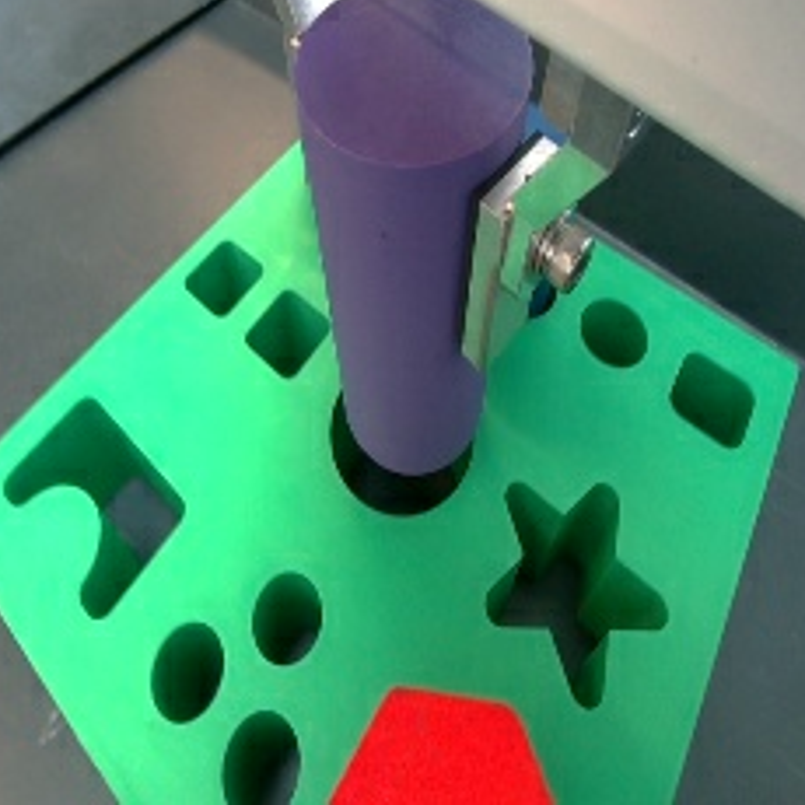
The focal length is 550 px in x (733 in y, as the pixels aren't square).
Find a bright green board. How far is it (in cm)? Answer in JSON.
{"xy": [635, 449], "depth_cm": 19.4}
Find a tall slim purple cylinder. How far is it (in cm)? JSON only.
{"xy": [411, 92], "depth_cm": 10.9}
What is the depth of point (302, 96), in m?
0.111
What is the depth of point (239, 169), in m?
0.344
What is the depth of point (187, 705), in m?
0.185
